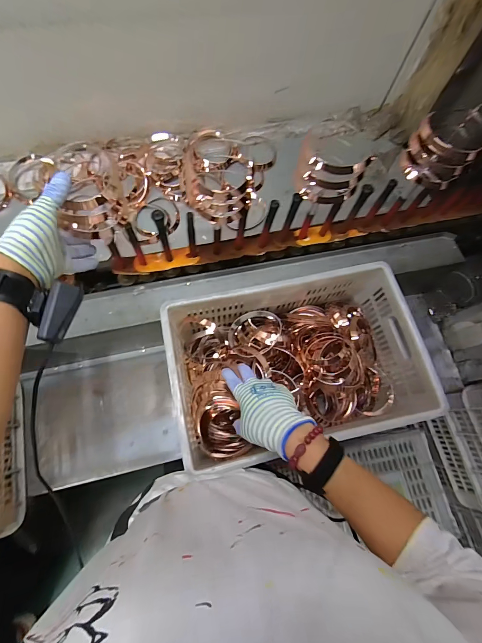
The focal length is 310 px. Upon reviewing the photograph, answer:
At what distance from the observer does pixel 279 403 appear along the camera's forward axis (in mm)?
449

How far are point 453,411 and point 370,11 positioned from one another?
967 mm

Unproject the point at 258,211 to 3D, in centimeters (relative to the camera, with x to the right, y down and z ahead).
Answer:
(4.3, -26.6, 74.9)

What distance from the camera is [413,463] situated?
872 millimetres

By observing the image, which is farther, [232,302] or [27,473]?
[27,473]

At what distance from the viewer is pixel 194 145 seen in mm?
780

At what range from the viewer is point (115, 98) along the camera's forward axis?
793 mm

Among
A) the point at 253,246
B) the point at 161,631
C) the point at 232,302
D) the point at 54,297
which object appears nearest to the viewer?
the point at 161,631

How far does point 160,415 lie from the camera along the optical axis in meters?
0.731

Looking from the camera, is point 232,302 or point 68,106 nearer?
point 232,302

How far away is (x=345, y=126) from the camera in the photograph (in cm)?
84.4

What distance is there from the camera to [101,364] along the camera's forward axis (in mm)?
775

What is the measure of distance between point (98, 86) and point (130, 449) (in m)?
0.891

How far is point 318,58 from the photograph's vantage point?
742 millimetres

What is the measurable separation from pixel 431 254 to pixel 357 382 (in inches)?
14.20

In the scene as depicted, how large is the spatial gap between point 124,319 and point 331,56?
0.778 metres

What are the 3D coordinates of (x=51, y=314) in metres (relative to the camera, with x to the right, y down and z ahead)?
(-0.210, -0.008, 0.343)

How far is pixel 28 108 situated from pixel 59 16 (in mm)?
205

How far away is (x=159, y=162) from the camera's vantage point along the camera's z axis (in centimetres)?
78.6

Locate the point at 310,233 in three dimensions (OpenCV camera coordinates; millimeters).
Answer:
(162, -205, 725)

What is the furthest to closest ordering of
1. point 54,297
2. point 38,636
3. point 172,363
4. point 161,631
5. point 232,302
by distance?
point 232,302, point 172,363, point 54,297, point 38,636, point 161,631

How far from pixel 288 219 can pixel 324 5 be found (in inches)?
19.30

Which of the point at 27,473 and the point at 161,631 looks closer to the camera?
the point at 161,631
